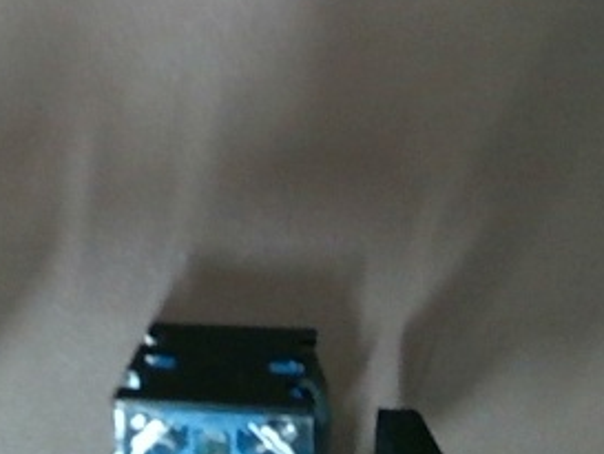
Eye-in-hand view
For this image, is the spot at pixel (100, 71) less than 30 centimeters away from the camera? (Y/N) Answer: Y
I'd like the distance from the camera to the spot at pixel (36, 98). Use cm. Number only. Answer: 15.4
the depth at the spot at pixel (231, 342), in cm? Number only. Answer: 15.9
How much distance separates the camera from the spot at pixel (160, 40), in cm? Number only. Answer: 14.9
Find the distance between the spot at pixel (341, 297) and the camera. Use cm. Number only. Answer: 16.4
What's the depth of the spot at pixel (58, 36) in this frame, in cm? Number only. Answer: 15.0
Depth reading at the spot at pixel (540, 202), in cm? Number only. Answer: 15.5
